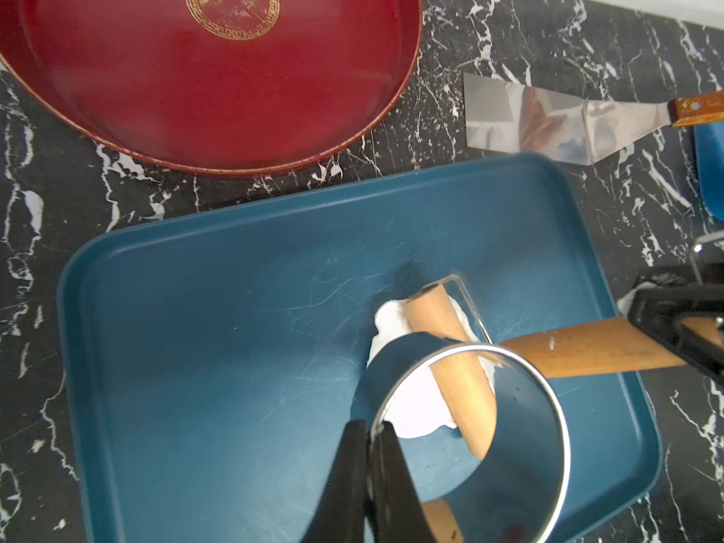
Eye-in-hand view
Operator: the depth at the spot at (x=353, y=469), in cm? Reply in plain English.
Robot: From the lens, the spot at (x=353, y=469) is about 7.2cm away.
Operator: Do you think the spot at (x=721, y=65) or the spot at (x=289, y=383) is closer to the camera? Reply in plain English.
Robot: In this photo, of the spot at (x=721, y=65) and the spot at (x=289, y=383), the one closer to the camera is the spot at (x=289, y=383).
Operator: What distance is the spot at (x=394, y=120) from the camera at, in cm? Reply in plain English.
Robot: The camera depth at the spot at (x=394, y=120) is 25.4cm.
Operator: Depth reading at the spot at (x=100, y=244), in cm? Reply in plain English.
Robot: From the viewpoint of this photo, the spot at (x=100, y=244) is 19.0cm away.
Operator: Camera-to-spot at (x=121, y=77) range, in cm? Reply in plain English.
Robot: From where the picture was taken, the spot at (x=121, y=77) is about 21.7cm away.
